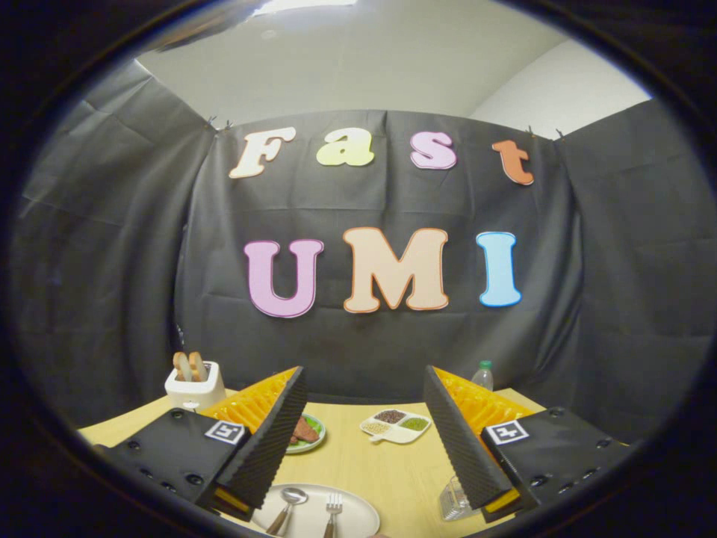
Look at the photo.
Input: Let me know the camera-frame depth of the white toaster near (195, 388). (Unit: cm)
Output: Maybe 39.2 centimetres.
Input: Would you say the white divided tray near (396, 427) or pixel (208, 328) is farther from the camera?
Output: I think pixel (208, 328).
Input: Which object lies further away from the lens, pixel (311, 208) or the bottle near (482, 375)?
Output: I'd go with pixel (311, 208).
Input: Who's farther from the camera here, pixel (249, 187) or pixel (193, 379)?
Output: Pixel (249, 187), I'd say.
